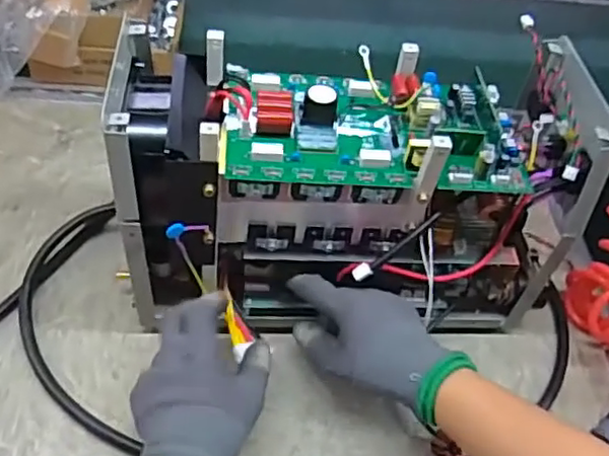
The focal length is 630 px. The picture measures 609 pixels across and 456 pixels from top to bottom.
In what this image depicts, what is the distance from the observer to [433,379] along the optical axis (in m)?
0.457

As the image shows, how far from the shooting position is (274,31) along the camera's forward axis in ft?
2.973

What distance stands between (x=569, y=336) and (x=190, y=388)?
0.375 metres

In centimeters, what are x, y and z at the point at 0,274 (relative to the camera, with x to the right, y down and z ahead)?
(-29.1, 4.3, 60.9)

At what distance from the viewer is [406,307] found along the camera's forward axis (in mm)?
534

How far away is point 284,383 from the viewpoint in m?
0.554

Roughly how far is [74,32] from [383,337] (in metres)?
0.517

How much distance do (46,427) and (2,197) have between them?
10.62 inches

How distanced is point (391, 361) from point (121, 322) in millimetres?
257

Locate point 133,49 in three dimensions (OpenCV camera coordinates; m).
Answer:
(-0.137, -0.144, 0.502)

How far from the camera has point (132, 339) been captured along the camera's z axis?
0.573 m

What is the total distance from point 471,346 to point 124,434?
0.325 m

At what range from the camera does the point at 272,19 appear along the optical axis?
3.045ft

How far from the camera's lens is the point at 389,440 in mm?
534

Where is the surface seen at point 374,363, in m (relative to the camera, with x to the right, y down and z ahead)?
(0.052, 0.100, 0.475)

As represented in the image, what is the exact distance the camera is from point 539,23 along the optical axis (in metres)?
1.030

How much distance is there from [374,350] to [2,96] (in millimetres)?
555

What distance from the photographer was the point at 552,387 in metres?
0.578
